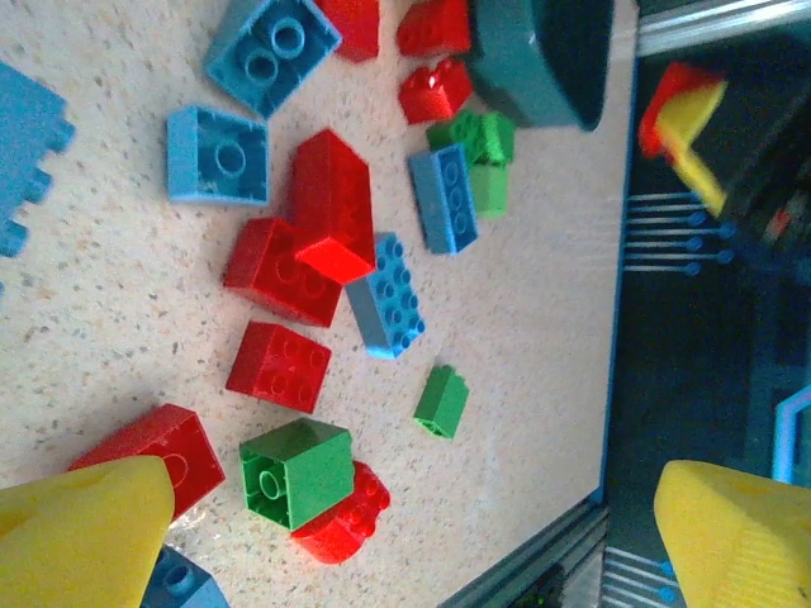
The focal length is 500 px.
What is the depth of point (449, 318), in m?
0.352
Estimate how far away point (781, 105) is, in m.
0.249
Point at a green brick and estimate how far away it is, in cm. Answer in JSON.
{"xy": [297, 465], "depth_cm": 20.4}
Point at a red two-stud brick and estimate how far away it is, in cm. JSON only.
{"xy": [280, 366], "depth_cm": 21.1}
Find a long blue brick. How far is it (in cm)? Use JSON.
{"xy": [440, 177], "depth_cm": 29.3}
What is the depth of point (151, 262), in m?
0.183
